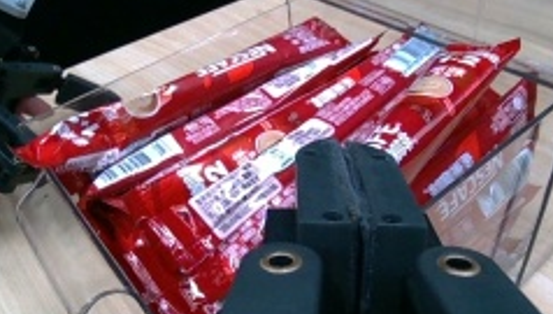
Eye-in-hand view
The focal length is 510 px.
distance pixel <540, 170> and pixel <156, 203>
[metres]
0.141 m

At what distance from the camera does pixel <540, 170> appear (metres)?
0.188 m

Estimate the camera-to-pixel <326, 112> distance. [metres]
0.175 m

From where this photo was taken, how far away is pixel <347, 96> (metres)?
0.182 m

